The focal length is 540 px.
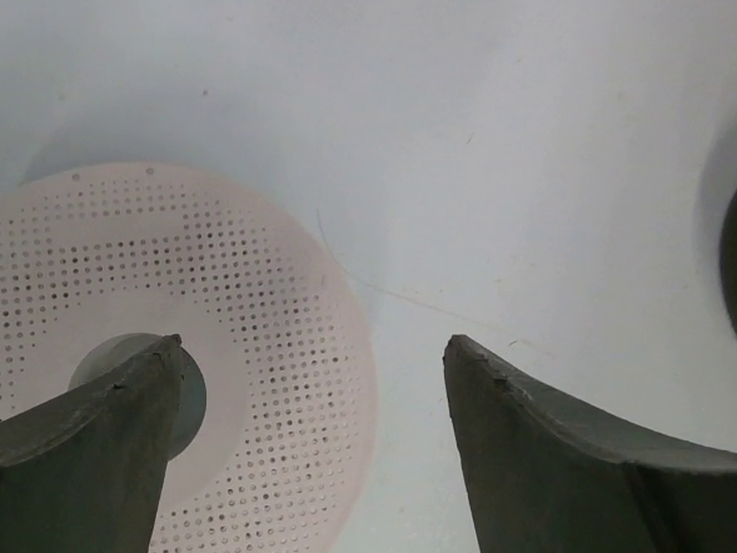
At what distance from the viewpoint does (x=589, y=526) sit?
0.07 metres

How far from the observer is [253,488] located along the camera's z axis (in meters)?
0.21

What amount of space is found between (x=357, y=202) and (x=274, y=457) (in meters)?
0.16

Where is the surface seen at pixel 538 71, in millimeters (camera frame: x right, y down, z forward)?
(110, -133, 362)

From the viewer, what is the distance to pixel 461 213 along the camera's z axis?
0.33 meters

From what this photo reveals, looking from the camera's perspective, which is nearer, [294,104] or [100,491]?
[100,491]

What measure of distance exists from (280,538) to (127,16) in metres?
0.29

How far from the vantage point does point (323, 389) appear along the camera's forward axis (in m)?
0.23

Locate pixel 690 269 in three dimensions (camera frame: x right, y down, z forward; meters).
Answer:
(0.208, -0.004, 0.368)

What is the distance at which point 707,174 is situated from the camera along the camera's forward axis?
38.4 centimetres

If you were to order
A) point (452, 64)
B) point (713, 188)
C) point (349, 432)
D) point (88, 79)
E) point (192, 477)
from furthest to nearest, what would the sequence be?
point (713, 188) > point (452, 64) > point (88, 79) > point (349, 432) > point (192, 477)

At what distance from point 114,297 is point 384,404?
15.8 cm

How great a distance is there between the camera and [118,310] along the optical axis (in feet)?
0.68

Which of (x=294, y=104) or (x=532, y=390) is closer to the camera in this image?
(x=532, y=390)

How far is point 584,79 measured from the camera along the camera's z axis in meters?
0.37

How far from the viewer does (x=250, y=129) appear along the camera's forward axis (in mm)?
305

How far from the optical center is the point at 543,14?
14.61 inches

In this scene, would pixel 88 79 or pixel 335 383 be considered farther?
pixel 88 79

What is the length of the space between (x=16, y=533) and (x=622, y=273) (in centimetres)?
35.7

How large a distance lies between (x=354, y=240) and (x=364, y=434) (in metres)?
0.12

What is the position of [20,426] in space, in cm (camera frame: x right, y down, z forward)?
(-5.6, 2.4, 8.2)

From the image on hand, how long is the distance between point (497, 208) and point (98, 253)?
9.06 inches

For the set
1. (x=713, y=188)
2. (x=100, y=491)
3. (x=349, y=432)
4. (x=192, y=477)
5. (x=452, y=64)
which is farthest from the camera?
(x=713, y=188)
